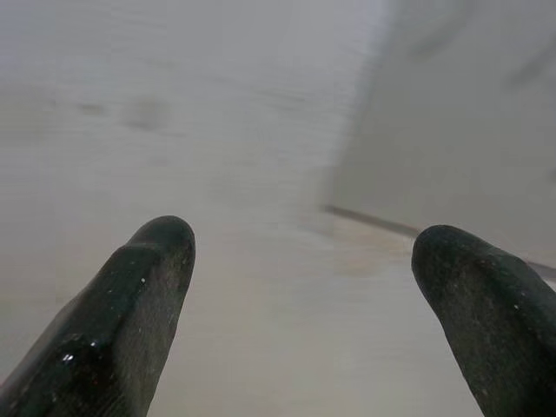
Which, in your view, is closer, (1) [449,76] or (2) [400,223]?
(1) [449,76]

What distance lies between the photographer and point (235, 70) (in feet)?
0.683

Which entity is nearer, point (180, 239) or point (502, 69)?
point (180, 239)

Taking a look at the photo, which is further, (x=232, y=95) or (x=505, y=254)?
(x=232, y=95)

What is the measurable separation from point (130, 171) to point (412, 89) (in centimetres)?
19.0

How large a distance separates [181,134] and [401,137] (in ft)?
0.461

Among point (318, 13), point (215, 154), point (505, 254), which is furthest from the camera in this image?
point (215, 154)

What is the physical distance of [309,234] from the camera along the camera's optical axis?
0.253 m

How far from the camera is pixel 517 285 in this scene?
0.066 m

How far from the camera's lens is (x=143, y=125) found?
22.7cm

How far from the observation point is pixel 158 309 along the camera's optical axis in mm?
72

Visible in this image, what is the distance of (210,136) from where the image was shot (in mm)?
228

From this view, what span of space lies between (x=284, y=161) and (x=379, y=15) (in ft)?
0.325

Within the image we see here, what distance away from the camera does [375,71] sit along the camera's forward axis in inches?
7.92

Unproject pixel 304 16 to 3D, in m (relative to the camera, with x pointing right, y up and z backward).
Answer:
(0.013, 0.108, -0.192)

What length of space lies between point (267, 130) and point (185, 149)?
5.7cm

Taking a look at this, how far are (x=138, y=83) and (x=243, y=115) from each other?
0.222 feet

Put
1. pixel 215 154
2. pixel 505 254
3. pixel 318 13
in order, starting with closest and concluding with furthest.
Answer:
pixel 505 254 < pixel 318 13 < pixel 215 154

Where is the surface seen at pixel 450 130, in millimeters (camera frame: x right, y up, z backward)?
(103, 49, -212)

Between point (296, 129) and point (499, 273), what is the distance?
0.167m

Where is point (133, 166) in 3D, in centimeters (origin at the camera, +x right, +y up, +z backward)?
(-10.2, 3.0, -24.0)

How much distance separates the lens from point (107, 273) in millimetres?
67

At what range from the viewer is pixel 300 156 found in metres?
0.228
